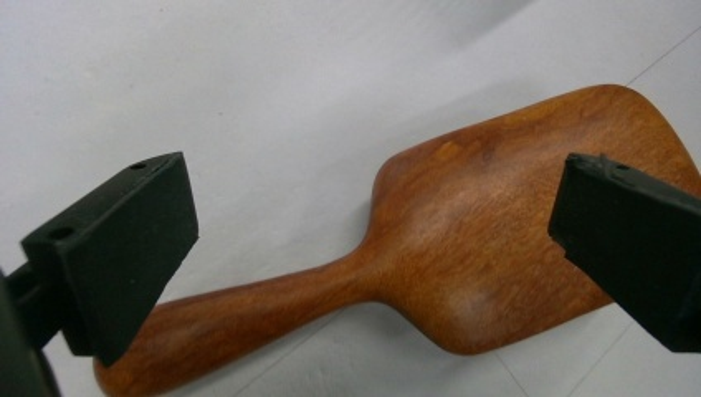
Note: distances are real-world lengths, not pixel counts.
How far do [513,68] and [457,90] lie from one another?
0.039 m

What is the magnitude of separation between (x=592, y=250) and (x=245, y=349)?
112 millimetres

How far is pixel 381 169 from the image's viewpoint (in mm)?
143

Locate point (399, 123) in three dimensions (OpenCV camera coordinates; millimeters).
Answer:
(24, -38, 180)

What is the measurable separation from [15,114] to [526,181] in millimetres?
208

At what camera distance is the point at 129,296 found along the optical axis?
0.067 metres

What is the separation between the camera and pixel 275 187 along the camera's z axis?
16.2cm

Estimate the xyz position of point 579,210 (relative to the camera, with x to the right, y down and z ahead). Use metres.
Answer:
(0.051, 0.003, 0.079)

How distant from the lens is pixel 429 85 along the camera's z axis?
0.618 ft

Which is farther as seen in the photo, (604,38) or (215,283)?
(604,38)

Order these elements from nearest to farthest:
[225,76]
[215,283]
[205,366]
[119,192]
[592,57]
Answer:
[119,192]
[205,366]
[215,283]
[225,76]
[592,57]

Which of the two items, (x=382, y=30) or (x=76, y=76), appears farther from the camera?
(x=382, y=30)

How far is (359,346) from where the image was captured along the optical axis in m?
0.152

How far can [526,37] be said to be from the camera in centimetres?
20.8

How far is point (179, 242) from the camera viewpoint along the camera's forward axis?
3.23 inches

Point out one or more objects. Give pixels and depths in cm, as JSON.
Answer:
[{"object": "brush", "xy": [486, 248], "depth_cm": 12.6}]

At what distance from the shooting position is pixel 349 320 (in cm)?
15.4

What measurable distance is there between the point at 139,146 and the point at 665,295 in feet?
0.586
